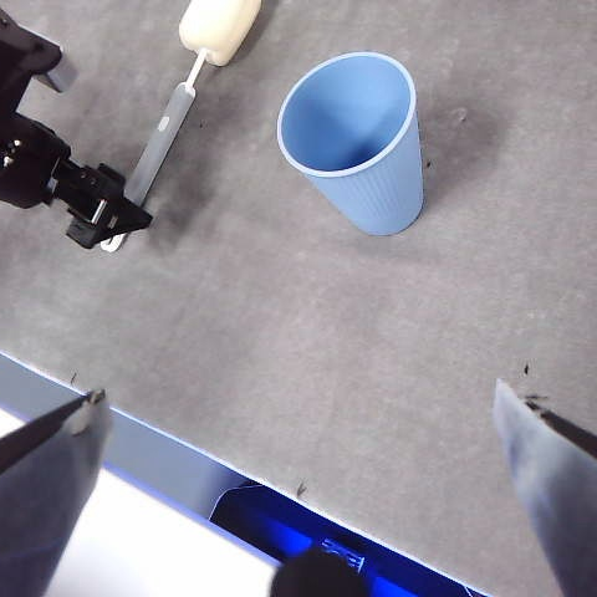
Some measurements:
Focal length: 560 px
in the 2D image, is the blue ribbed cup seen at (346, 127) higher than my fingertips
yes
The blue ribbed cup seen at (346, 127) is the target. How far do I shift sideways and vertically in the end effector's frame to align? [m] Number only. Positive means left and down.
-0.026, -0.042
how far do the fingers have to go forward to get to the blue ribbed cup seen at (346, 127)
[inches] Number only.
11.0
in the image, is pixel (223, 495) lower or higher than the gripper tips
lower
